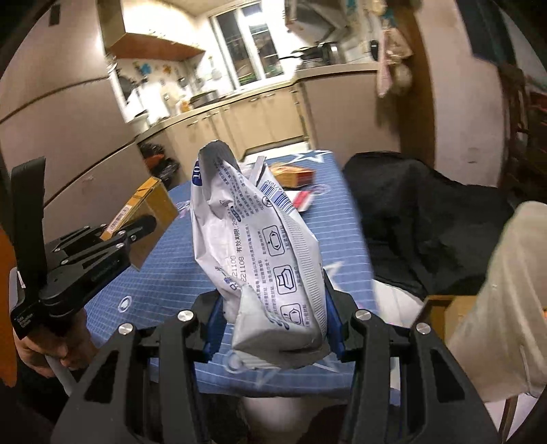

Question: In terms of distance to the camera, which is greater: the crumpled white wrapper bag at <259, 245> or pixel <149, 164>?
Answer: pixel <149, 164>

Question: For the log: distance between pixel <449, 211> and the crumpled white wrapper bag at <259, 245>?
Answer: about 935 mm

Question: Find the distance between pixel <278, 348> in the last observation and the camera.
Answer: about 80 mm

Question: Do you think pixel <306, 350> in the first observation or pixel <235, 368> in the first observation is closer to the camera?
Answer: pixel <306, 350> in the first observation

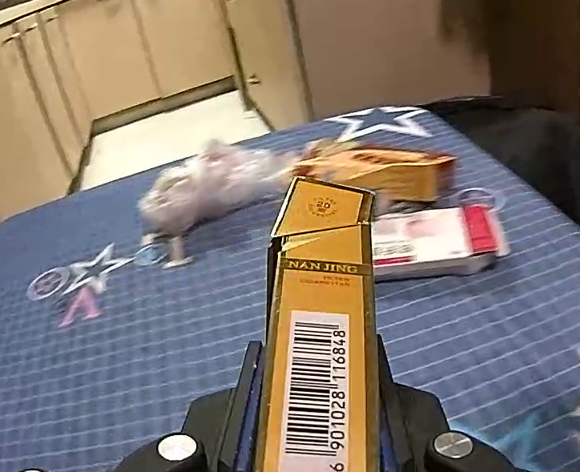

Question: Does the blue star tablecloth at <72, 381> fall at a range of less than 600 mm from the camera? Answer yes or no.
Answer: yes

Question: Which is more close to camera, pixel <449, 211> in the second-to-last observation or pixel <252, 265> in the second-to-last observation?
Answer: pixel <252, 265> in the second-to-last observation

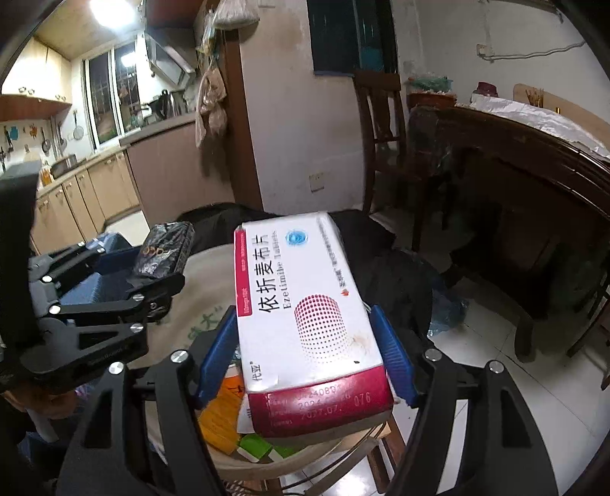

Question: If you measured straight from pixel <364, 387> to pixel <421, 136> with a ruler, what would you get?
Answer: about 1545 mm

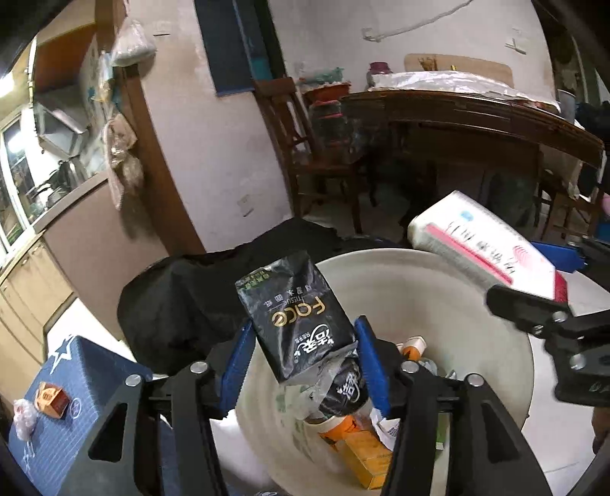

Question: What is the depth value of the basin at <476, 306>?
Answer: about 187 mm

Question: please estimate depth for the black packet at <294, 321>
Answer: about 108 mm

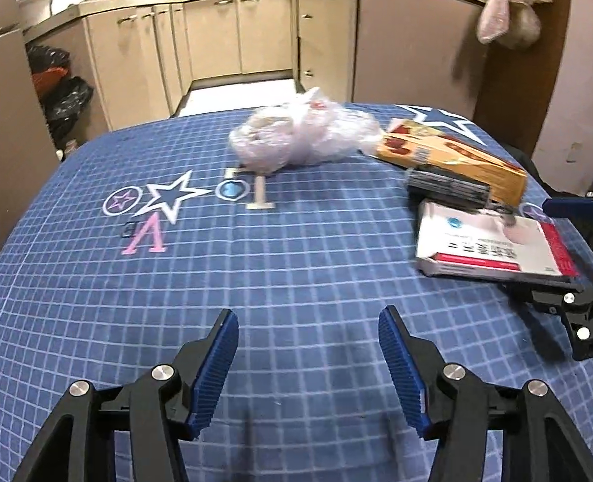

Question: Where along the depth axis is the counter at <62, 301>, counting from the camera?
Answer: about 166 mm

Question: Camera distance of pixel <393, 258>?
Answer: about 189 mm

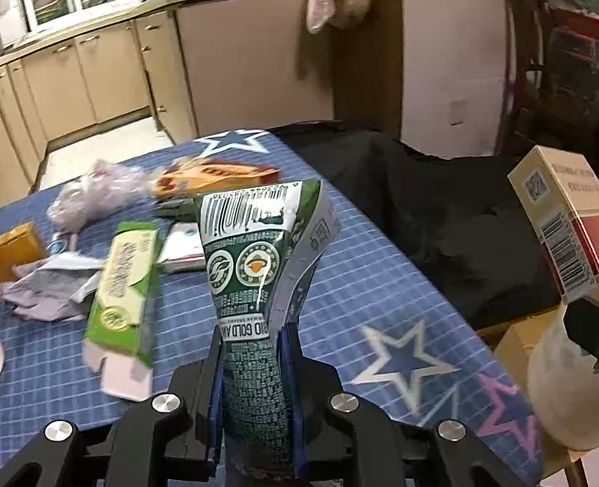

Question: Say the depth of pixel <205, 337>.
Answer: about 251 mm

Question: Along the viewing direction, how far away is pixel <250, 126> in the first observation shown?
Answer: about 2442 mm

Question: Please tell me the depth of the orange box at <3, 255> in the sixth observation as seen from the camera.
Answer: about 263 mm

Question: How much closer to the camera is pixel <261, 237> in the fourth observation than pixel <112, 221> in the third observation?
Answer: 870 mm

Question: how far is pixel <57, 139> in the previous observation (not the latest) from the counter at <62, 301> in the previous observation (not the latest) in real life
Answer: about 811 mm

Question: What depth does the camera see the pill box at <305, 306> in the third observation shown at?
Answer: about 106 mm

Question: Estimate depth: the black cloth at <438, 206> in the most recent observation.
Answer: about 955 mm

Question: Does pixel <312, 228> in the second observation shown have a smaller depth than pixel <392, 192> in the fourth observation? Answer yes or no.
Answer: yes

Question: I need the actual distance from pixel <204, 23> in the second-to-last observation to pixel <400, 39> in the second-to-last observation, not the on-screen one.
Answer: about 1736 mm

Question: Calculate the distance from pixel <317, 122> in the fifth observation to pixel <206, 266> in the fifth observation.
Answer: about 142 mm

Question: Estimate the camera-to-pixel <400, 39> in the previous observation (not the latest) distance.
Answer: about 743 mm

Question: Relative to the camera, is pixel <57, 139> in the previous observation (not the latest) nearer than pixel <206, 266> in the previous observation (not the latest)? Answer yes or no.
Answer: no

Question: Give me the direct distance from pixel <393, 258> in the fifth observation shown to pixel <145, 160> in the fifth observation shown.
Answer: about 267 mm

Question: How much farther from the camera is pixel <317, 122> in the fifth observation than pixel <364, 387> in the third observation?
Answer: 151 mm

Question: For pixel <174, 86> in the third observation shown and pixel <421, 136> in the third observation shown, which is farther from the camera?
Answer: pixel <174, 86> in the third observation shown

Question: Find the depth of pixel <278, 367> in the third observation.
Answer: about 87 mm

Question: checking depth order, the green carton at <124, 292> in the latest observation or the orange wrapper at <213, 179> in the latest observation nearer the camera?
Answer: the green carton

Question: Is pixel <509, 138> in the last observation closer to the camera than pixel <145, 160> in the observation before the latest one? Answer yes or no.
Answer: no

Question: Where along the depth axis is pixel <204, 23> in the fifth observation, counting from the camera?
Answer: about 1752 mm

